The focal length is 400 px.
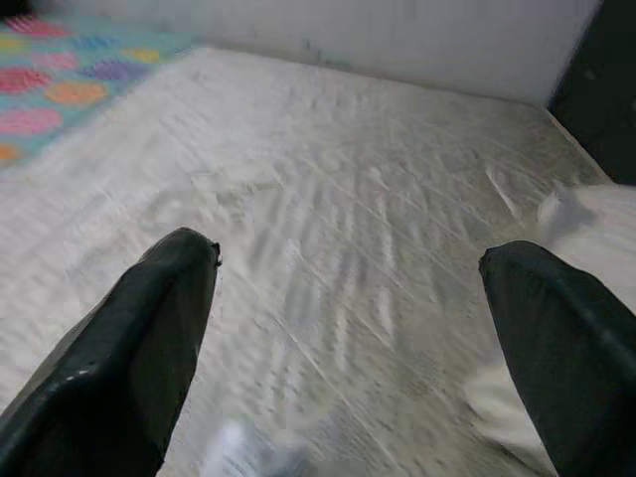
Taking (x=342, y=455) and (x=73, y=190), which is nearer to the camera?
(x=342, y=455)

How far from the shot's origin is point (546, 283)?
3.01 inches

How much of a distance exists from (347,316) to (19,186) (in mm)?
557

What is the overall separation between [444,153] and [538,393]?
3.090 ft

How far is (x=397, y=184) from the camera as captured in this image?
0.813 metres

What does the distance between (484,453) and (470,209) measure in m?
0.479

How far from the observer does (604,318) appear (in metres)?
0.065

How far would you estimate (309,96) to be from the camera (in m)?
1.111

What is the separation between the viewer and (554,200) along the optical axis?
2.377 feet

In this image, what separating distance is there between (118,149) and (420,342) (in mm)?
640

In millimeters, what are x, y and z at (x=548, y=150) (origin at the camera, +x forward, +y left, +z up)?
(1059, -602, 224)

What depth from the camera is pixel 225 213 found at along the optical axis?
0.660m

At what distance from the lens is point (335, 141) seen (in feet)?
3.024

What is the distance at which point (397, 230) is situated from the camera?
0.696 metres

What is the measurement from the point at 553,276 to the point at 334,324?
453 mm

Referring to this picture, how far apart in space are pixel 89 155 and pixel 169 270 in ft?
2.577

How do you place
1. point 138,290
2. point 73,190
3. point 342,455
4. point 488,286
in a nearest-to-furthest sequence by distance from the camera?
point 138,290
point 488,286
point 342,455
point 73,190

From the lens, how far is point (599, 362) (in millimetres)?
63

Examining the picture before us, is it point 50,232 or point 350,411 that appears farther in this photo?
point 50,232

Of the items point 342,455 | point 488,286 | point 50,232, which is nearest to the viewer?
point 488,286

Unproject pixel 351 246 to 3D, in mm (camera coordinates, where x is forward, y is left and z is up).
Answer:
(640, -52, -17)

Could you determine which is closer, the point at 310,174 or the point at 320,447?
the point at 320,447

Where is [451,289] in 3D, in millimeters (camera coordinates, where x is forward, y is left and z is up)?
(601, -198, -79)
